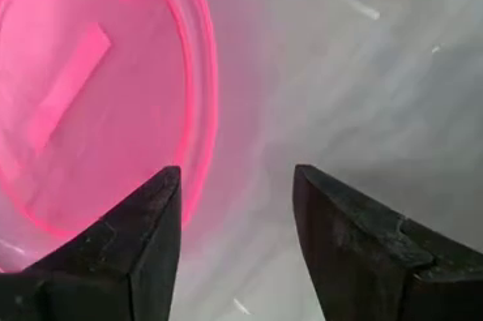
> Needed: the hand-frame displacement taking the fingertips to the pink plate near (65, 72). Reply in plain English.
To get to the pink plate near (65, 72): 2.7 inches to the left, 0.5 inches up and 2.8 inches forward.
